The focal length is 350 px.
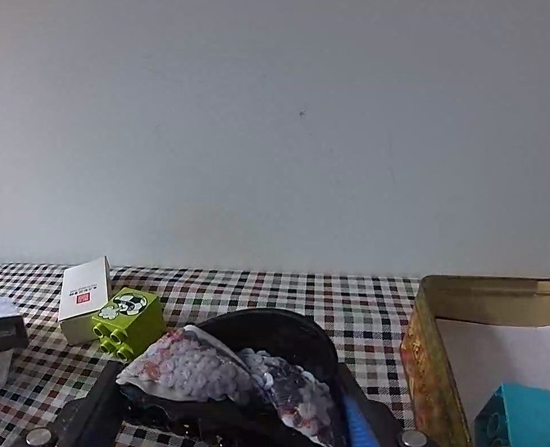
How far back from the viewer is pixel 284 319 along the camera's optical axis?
0.101 metres

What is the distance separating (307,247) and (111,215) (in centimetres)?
18.0

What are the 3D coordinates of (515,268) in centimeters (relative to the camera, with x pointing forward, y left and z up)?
(27.9, -23.6, -3.2)

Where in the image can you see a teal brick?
[527,430]

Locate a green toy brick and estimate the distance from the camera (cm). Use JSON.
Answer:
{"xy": [130, 320], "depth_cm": 20.1}

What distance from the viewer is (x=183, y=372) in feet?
0.301

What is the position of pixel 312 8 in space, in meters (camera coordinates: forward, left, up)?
(0.217, -0.032, 0.155)

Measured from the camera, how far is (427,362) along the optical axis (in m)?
0.156

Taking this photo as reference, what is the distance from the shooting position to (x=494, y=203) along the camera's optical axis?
0.851 feet

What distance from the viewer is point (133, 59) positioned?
24.1cm

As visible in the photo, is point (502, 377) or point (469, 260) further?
point (469, 260)

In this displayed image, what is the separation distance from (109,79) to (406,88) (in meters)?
0.229

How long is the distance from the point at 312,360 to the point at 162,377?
0.146 ft

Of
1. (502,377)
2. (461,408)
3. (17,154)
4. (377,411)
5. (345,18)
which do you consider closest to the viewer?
(377,411)

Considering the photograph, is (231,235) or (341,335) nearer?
(341,335)

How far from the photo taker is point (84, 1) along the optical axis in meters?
0.218

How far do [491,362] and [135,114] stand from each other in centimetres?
31.6

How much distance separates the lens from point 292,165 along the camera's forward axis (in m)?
0.268

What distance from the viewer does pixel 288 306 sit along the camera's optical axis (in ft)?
0.843

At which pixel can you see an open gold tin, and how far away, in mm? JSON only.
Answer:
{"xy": [431, 356], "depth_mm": 152}
